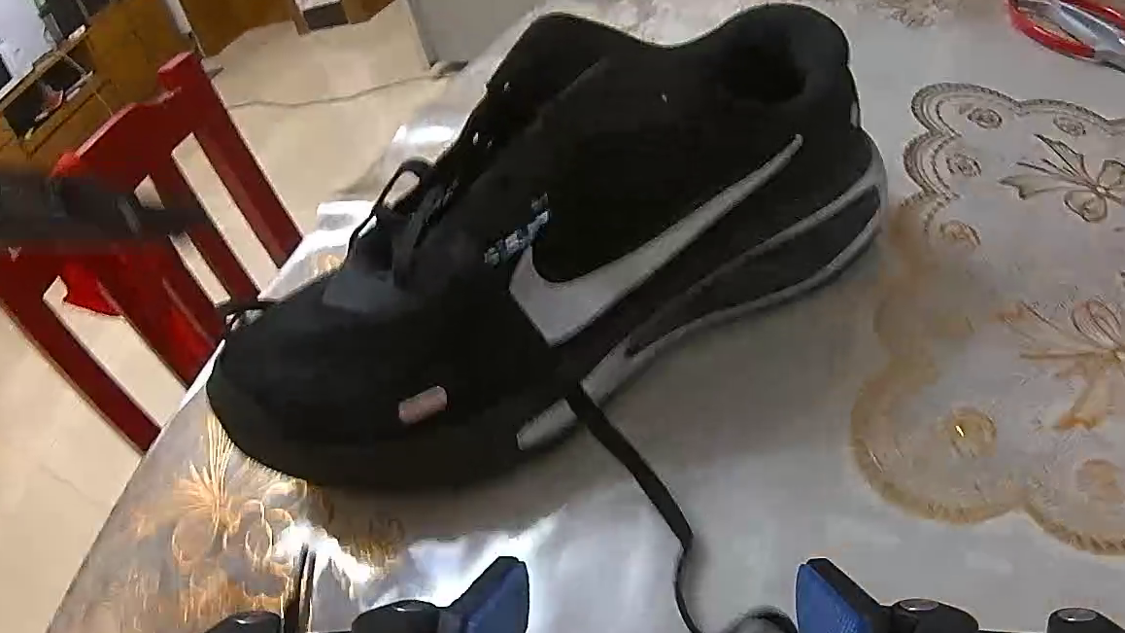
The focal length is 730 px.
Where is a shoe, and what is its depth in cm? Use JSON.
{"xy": [630, 193], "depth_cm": 22.5}
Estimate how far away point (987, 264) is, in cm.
29.2
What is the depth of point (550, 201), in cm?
21.9
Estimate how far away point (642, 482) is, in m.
0.247
